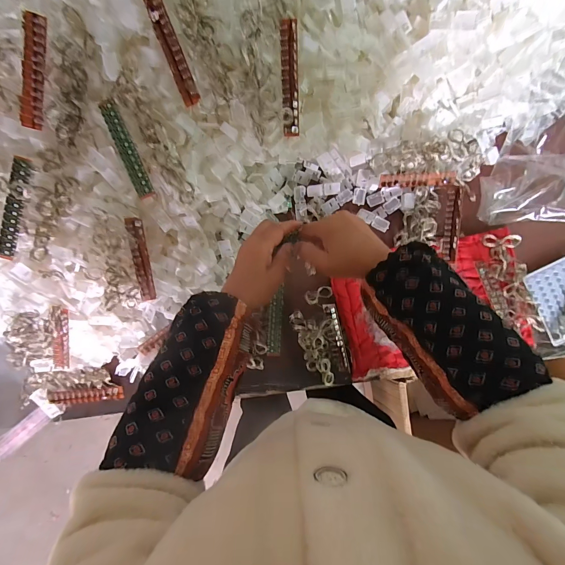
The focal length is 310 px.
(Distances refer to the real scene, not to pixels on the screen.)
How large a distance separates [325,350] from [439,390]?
0.227 metres

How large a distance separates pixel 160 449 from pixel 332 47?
1.645 feet

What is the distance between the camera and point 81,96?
0.395 m

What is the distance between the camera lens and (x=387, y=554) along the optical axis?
0.168 meters

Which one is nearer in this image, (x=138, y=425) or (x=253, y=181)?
(x=138, y=425)

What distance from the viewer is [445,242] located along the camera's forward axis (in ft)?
1.658

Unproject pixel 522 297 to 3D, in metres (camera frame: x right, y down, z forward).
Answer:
(0.390, 0.024, 0.511)

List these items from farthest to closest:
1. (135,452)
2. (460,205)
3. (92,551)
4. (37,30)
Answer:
(460,205), (37,30), (135,452), (92,551)

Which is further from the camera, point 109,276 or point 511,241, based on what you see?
point 511,241

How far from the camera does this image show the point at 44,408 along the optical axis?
0.545 meters

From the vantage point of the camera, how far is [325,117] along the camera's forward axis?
44.6cm

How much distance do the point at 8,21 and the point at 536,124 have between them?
0.759 metres

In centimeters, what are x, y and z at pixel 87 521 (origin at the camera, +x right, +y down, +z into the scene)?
(-15.5, 18.9, 24.9)

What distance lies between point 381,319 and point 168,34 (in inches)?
16.18

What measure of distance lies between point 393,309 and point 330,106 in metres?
0.301

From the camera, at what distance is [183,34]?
364 mm

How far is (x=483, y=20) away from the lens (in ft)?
1.270

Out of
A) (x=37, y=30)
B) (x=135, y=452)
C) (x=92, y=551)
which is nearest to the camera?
(x=92, y=551)

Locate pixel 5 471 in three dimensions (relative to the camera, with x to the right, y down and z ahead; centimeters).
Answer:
(-123.3, 83.9, 139.8)

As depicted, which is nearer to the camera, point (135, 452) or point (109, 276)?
point (135, 452)

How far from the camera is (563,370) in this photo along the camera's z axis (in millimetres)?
785

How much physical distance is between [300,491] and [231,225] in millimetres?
387

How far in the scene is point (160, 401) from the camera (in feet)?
1.011
